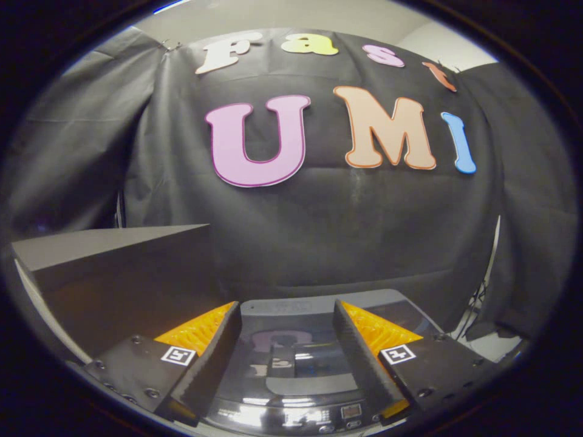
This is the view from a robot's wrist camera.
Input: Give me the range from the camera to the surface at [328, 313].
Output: 325 mm
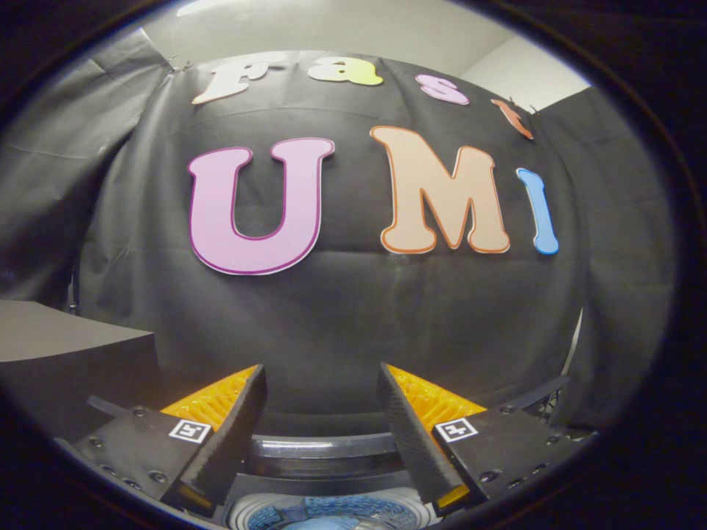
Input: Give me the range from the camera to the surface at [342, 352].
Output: 385 mm
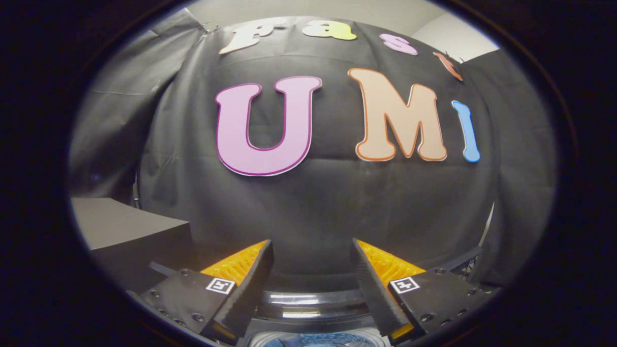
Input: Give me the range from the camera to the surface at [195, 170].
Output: 389 mm
